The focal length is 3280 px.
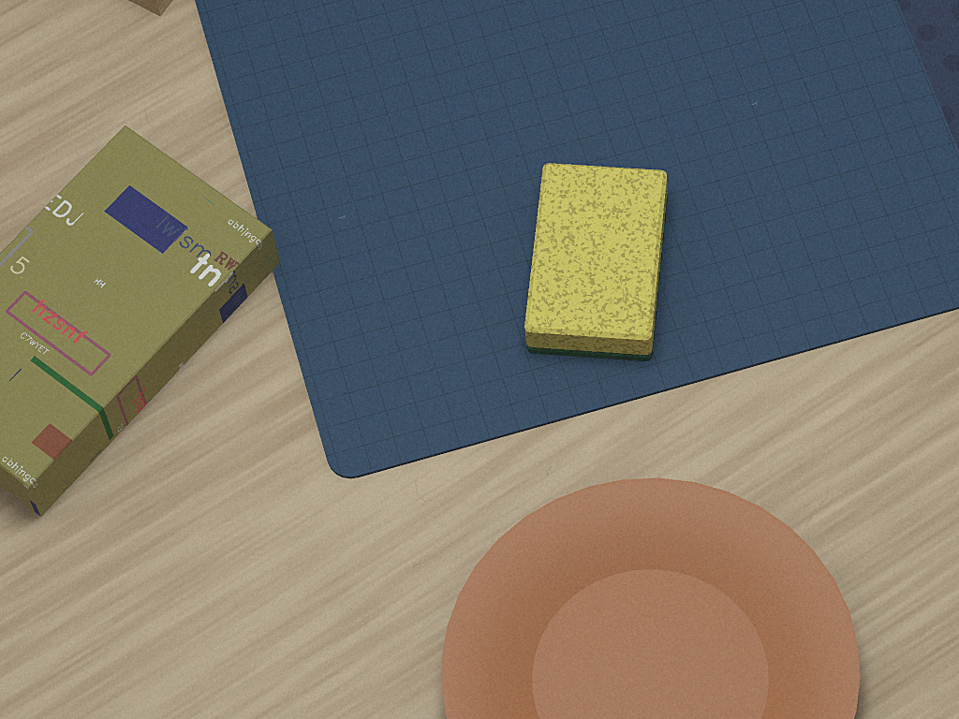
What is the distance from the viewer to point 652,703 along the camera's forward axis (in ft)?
5.065

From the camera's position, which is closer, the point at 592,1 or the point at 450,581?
the point at 450,581

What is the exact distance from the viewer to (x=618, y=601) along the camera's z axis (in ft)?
5.146

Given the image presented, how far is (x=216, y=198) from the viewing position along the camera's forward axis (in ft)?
5.392

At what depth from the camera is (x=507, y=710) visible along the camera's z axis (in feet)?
5.056

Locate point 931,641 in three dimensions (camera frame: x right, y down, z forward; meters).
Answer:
(0.214, 0.134, 1.553)

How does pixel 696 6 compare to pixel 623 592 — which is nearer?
pixel 623 592

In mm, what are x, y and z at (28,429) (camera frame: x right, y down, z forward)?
(-219, 34, 1592)

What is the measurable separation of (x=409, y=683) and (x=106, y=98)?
370mm

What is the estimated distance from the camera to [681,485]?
5.182 feet

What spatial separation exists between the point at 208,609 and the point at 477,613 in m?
0.132

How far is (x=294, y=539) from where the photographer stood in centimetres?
159.8

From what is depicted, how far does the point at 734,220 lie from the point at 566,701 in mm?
273

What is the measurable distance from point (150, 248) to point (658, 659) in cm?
32.8

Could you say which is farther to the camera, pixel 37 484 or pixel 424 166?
pixel 424 166

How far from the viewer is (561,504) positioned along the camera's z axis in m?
1.579

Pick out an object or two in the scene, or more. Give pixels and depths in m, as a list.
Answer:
- sponge [597,262]: 1.625 m

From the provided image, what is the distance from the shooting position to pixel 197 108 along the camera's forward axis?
67.45 inches
